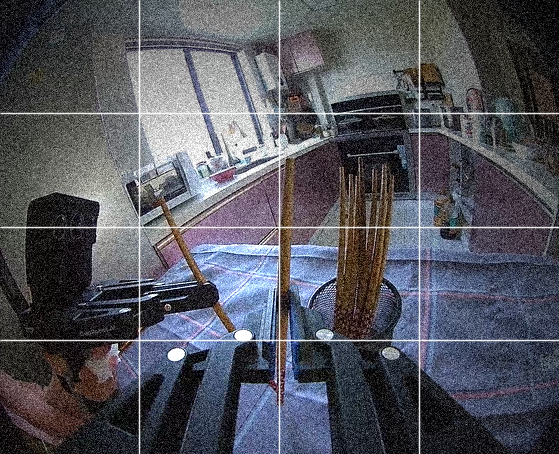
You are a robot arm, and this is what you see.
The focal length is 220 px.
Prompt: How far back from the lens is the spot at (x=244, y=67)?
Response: 1.815 meters.

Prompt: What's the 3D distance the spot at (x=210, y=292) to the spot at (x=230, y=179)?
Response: 1.126 meters.

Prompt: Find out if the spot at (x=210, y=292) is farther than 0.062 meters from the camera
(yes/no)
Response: Yes.

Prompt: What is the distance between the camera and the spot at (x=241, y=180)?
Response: 1.052 meters.

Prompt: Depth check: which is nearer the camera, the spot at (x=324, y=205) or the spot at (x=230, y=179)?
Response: The spot at (x=230, y=179).

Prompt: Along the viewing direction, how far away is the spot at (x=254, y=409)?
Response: 0.191 meters.

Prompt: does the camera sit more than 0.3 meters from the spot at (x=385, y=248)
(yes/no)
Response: No.

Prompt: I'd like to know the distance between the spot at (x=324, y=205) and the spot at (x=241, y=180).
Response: 1.181 meters.

